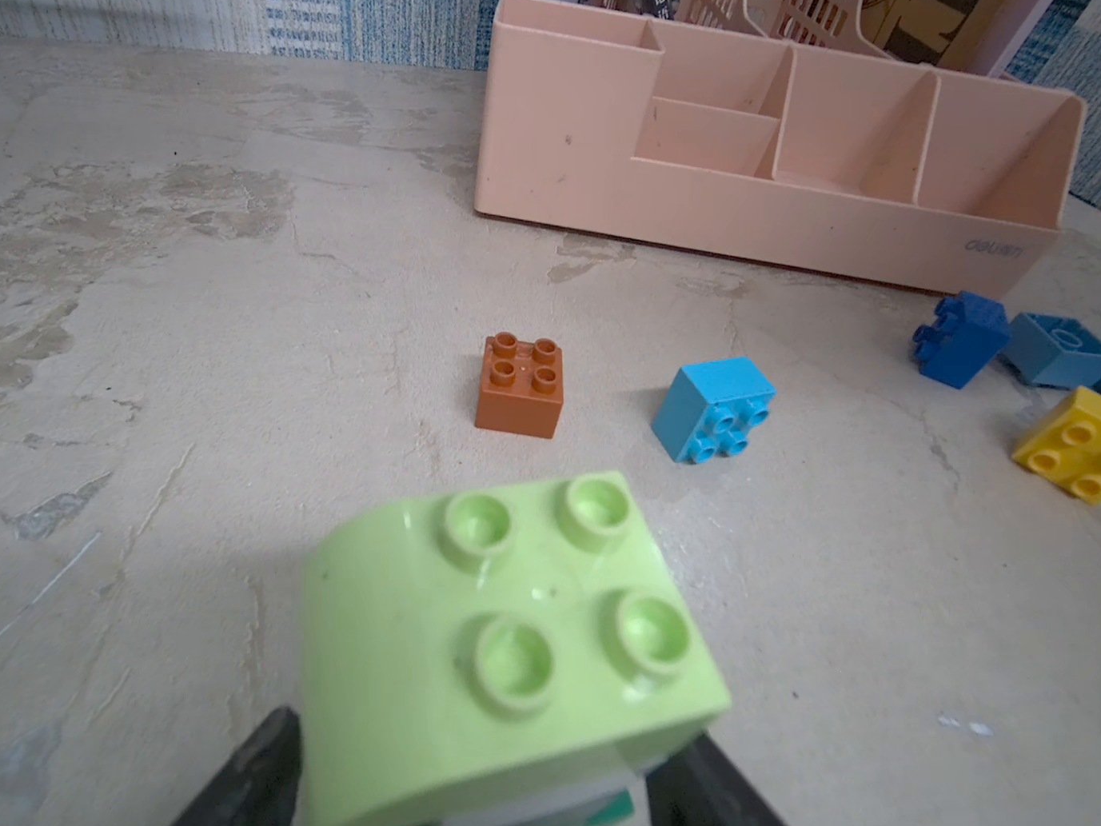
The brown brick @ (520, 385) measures 3.0 centimeters across.
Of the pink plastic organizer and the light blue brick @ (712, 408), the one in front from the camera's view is the light blue brick.
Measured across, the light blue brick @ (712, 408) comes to 3.5 centimeters.
